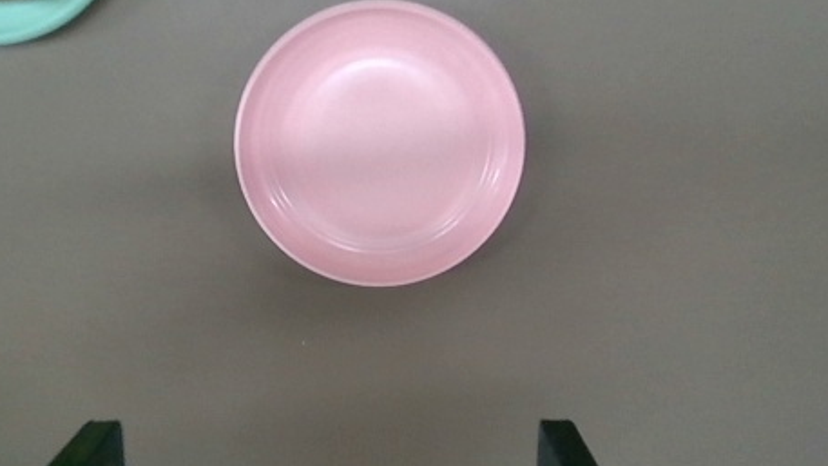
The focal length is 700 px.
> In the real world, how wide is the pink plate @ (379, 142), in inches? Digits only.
7.8
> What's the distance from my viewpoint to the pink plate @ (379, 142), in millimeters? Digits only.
500
